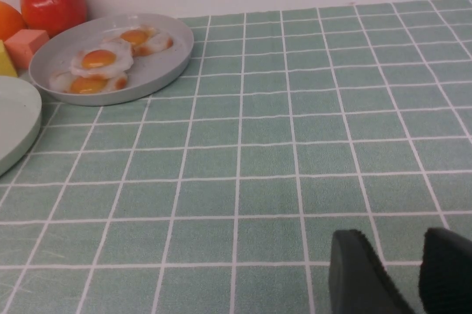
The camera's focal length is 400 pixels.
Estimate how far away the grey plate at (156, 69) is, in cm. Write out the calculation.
Physical span: about 18.5 cm
Edge pixels: (29, 73), (193, 47)
Apparent span = sqrt((193 - 29)^2 + (73 - 47)^2) = 166 px
Depth = focal length * physical span / apparent span = 400 * 18.5 / 166 = 44.6 cm
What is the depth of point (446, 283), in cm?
9.6
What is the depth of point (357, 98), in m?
0.385
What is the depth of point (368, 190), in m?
0.301
